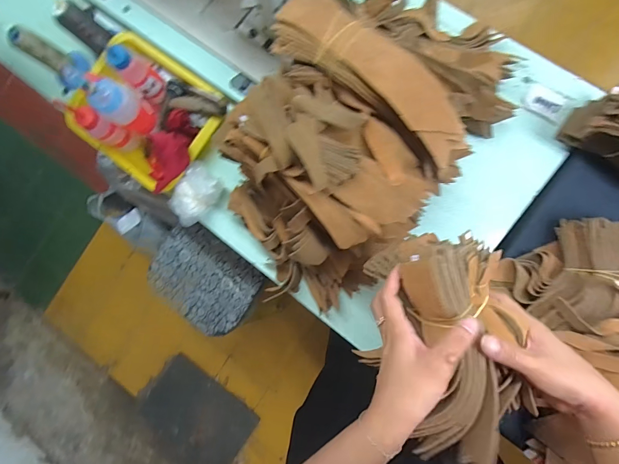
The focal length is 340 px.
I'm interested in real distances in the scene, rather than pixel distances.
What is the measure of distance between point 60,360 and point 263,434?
0.94 metres

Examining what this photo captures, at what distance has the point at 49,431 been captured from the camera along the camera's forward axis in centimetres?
142.4

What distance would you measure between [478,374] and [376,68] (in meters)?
0.31

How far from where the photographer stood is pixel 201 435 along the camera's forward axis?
4.378 feet

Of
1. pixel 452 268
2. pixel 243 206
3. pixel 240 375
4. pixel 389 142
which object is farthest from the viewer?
pixel 240 375

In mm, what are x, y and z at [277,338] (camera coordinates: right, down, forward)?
(-131, 435, 1365)

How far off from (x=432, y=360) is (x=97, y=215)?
1.19 metres

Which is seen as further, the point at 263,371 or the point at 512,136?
the point at 263,371

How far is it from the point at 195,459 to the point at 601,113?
5.310 ft

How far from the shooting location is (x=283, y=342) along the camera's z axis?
1.36m

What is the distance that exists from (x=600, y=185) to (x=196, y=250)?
2.509ft

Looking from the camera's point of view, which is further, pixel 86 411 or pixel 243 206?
pixel 86 411

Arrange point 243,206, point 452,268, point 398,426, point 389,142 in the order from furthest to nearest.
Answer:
point 243,206
point 389,142
point 452,268
point 398,426

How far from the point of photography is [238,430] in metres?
1.33

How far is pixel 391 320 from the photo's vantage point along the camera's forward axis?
0.32 meters

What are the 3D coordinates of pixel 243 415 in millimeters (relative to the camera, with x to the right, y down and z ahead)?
(-263, 731, 1331)

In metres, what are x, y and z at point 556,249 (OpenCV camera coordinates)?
(0.347, 0.024, 0.471)

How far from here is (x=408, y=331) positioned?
30.9 centimetres

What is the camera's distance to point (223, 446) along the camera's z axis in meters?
1.32

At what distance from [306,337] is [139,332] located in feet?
2.29

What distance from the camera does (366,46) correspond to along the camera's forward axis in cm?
33.5

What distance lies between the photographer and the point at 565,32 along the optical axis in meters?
1.22

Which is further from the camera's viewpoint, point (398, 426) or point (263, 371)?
point (263, 371)
